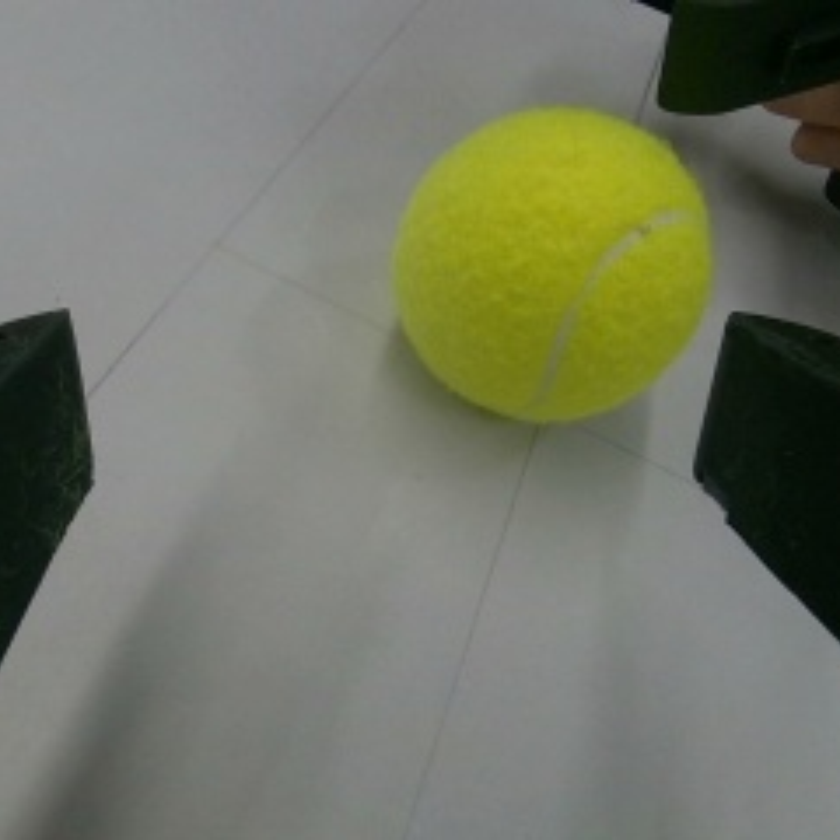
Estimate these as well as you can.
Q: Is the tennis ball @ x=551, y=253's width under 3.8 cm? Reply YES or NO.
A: NO
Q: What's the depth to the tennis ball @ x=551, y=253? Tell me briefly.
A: In camera coordinates, the tennis ball @ x=551, y=253 has a depth of 0.137 m.
